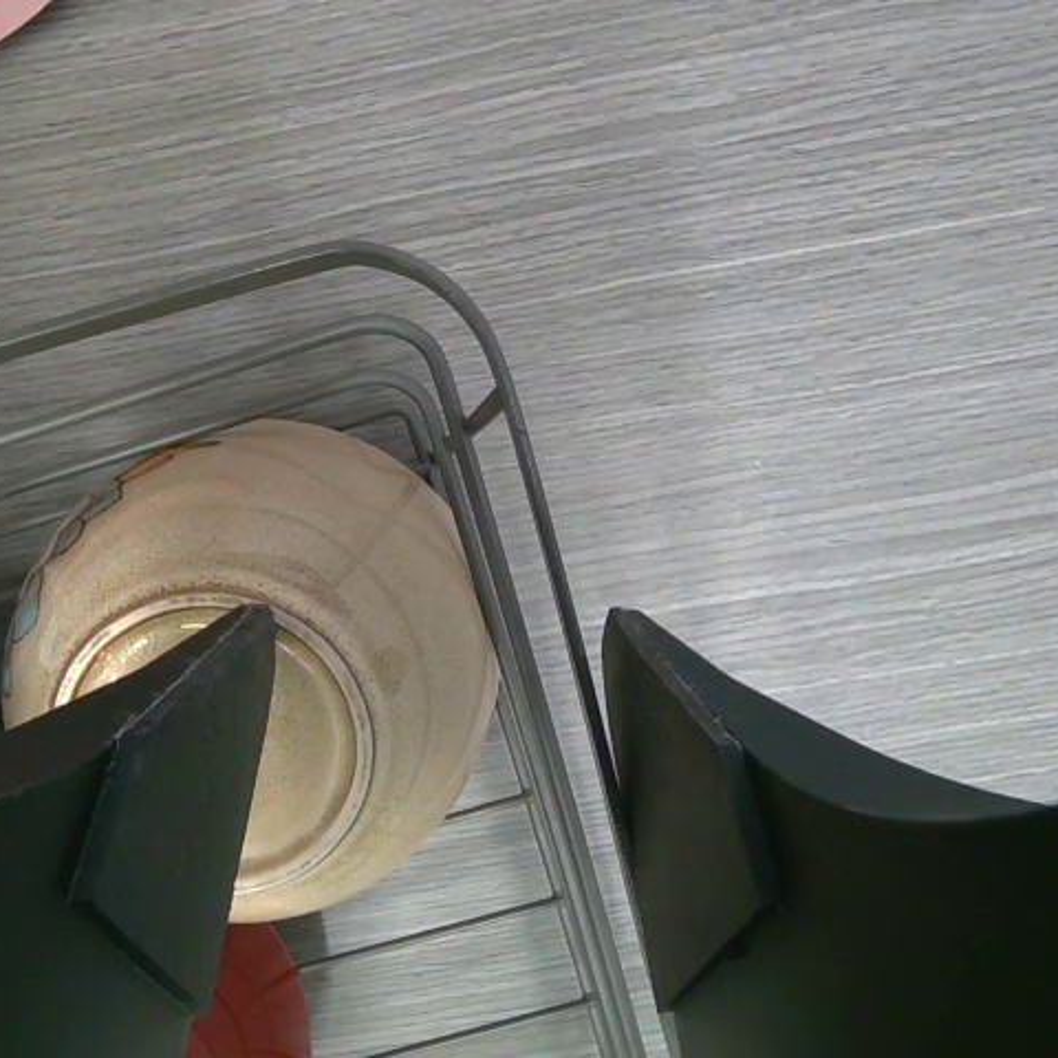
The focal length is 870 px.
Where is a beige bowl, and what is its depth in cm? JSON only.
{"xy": [292, 516], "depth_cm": 15.2}
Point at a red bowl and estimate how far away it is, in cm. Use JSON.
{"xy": [256, 1019], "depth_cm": 20.4}
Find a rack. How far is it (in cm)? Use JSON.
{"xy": [565, 909], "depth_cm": 25.1}
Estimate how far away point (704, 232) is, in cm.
22.8
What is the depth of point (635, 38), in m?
0.222
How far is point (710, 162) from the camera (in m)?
0.226
